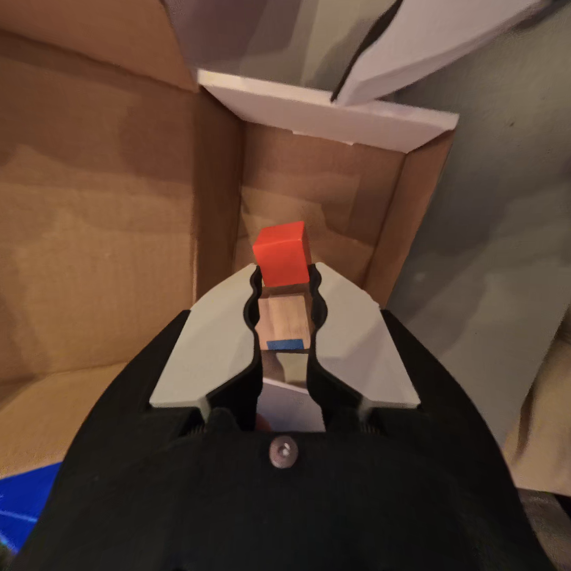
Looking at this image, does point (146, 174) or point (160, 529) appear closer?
point (160, 529)

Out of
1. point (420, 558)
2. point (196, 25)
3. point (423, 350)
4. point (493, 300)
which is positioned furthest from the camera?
point (493, 300)

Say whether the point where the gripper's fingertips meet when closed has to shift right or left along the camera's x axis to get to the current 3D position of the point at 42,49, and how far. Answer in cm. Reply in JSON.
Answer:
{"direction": "left", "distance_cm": 8.0}

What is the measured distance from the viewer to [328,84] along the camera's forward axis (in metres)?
0.13

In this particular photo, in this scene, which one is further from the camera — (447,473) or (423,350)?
(423,350)

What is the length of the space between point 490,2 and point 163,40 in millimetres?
83

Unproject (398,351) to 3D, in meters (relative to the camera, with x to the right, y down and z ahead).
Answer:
(0.036, 0.021, 0.076)

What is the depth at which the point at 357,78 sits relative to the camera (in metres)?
0.07

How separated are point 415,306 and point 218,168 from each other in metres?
0.16

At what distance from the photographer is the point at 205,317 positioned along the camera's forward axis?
0.09 metres

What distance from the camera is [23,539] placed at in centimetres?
25.6

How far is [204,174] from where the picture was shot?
12.3cm

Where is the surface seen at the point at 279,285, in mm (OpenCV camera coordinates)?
(-3, 0, 128)

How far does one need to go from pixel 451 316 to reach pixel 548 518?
1.98 metres

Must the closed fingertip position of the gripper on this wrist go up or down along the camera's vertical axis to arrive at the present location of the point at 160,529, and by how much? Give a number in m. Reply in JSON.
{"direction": "down", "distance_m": 0.051}

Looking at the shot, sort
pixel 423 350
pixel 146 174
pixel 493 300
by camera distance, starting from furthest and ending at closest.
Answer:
pixel 493 300
pixel 146 174
pixel 423 350

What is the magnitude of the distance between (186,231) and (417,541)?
135 mm

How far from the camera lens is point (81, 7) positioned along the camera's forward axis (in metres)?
0.06

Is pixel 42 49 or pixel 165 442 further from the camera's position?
pixel 42 49

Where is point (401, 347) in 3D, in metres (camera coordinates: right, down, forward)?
(0.037, 0.020, 0.077)

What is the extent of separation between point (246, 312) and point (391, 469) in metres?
0.06

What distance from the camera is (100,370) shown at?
0.14 metres

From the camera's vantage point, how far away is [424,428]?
0.06 metres

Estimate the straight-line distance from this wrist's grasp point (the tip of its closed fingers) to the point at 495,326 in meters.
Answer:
0.16

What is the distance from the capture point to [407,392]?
0.06m

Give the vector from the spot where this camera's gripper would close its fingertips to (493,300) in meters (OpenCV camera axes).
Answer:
(0.143, 0.021, 0.023)

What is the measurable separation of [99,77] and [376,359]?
0.14 meters
